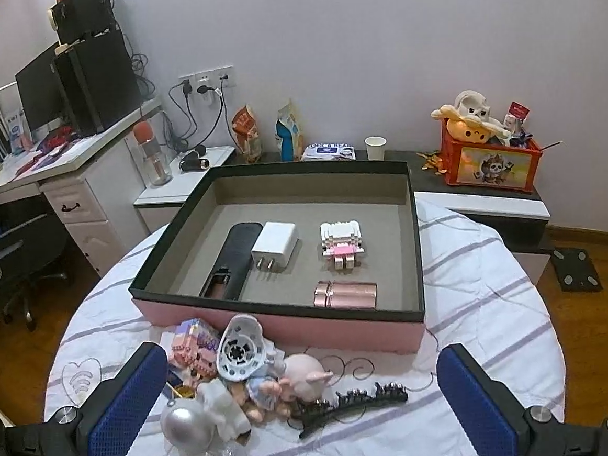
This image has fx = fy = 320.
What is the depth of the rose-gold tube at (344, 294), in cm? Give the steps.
Real size ~ 5.2 cm
Opposite edges: (313, 293), (376, 297)
Size in pixels = sqrt((376 - 313)**2 + (297 - 293)**2) = 63 px
Depth = focal length * real size / size in pixels = 320 * 5.2 / 63 = 26.4 cm
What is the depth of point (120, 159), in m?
1.029
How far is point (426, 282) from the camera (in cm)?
31.7
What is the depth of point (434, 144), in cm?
110.7
